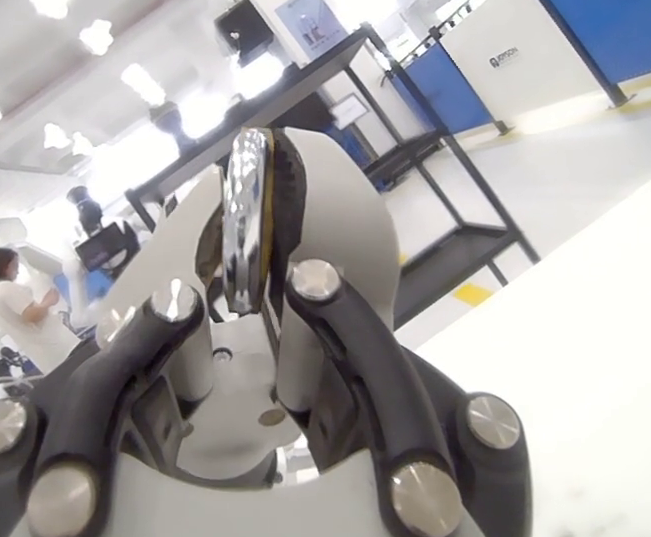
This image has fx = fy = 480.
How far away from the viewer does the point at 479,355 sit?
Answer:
Maybe 0.558 meters.
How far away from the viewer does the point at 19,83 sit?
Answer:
Maybe 4.758 meters.
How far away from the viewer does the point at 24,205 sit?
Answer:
Maybe 5.736 meters.
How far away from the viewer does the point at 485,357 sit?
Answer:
Maybe 0.548 meters.
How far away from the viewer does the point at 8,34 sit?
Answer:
Maybe 4.001 meters.
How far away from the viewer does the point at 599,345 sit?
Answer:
Maybe 0.456 meters.
